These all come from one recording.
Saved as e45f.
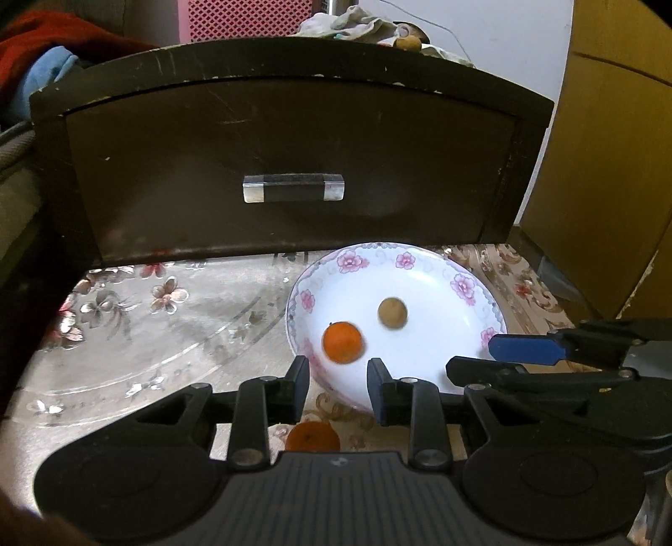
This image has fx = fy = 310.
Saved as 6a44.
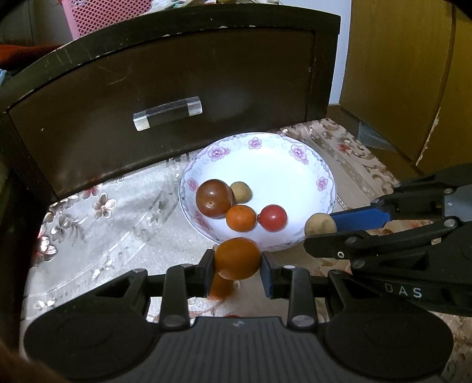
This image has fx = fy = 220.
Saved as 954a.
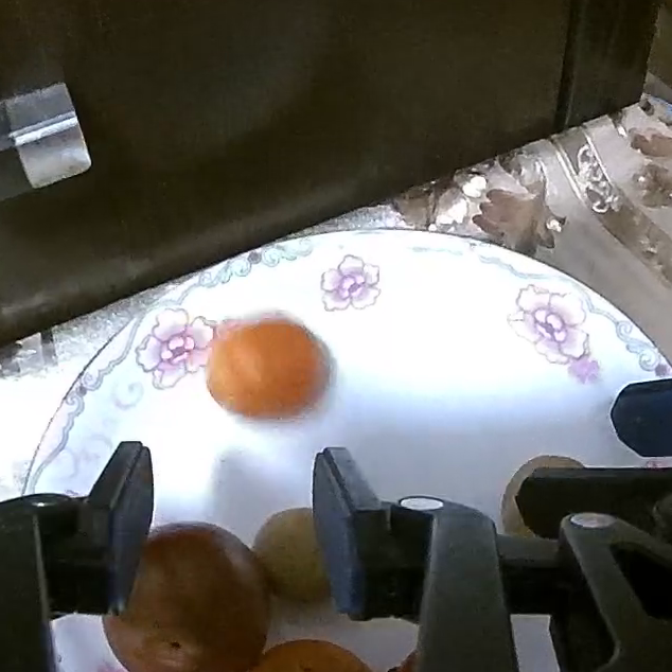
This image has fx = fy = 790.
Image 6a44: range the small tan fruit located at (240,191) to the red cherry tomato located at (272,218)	5.1 centimeters
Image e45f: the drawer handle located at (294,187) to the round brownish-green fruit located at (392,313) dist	13.7 centimeters
